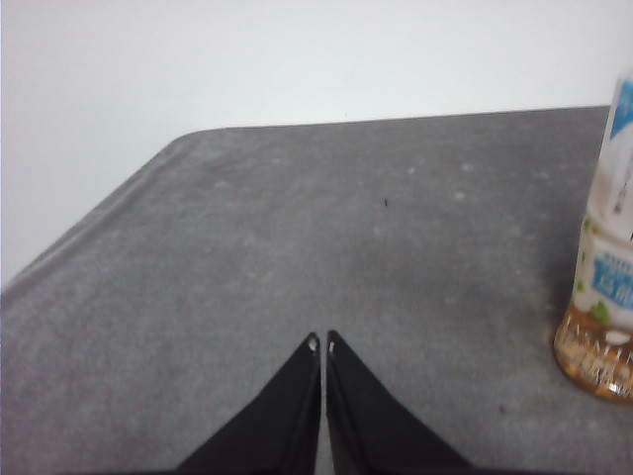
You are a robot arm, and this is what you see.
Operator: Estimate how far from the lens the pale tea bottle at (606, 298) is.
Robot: 0.235 m
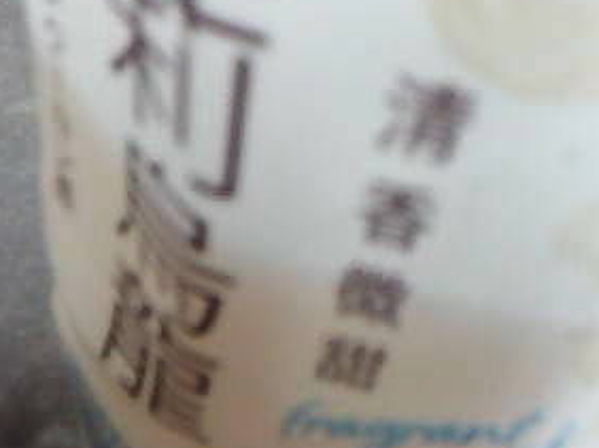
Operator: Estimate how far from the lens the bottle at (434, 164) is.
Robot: 0.052 m
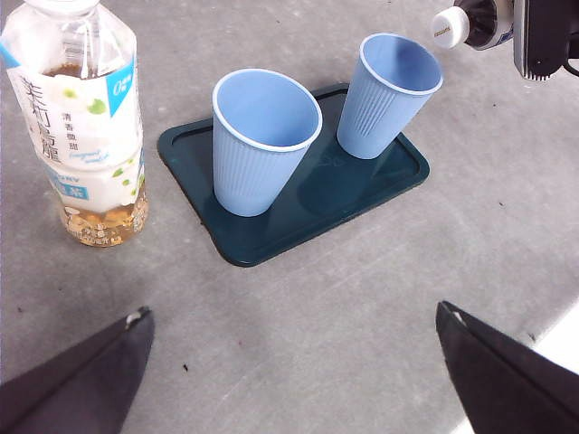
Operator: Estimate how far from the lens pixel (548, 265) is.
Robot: 0.455 m
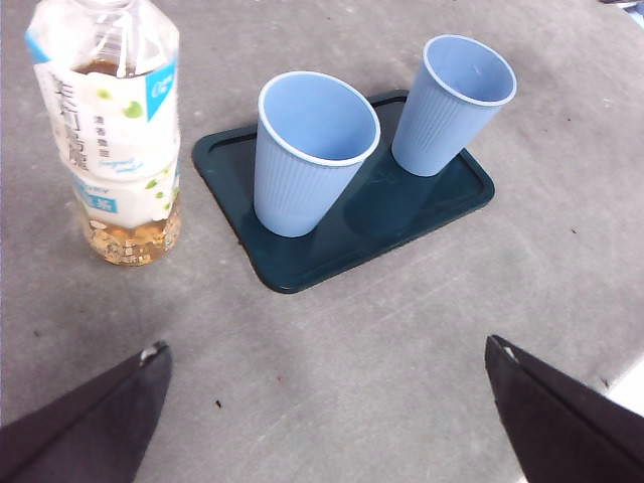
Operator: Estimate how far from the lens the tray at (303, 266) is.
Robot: 0.364 m
